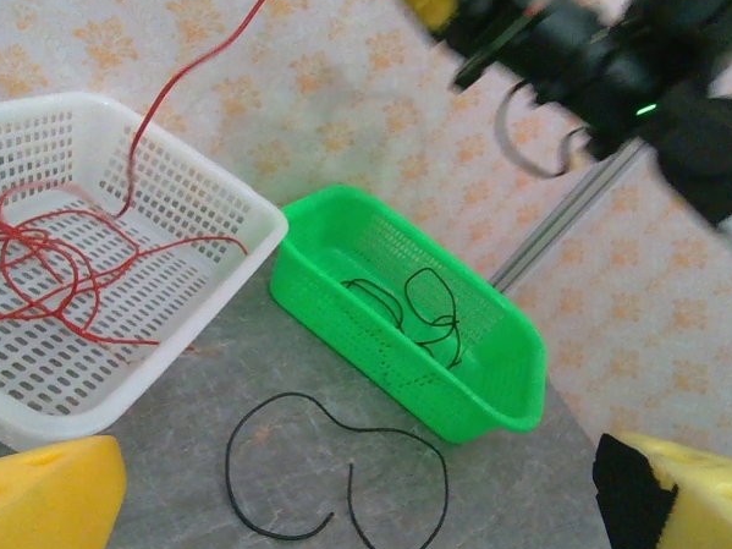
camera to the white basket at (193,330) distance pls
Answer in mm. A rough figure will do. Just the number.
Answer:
345
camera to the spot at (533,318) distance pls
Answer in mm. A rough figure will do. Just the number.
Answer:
949
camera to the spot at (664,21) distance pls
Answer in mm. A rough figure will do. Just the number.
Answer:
286
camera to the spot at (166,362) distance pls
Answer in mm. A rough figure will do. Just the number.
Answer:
314
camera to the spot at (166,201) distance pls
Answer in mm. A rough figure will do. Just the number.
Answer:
535
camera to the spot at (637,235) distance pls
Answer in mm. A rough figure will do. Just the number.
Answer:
822
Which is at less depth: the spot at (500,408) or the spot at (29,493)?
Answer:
spot at (29,493)
